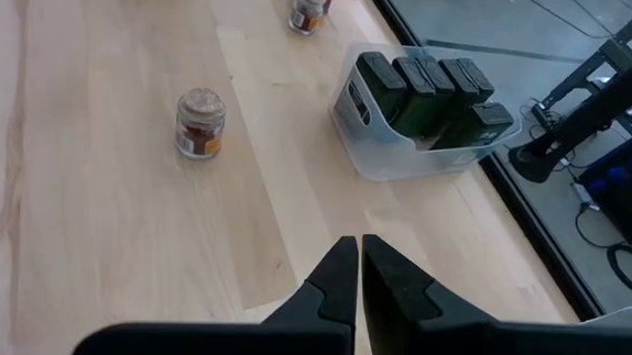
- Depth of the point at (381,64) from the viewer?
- ~37.2 cm
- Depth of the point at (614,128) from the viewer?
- ~272.6 cm
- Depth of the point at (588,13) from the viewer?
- ~375.3 cm
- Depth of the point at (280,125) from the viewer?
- ~39.7 cm
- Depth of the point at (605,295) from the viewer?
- ~167.3 cm
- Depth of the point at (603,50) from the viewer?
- ~212.4 cm
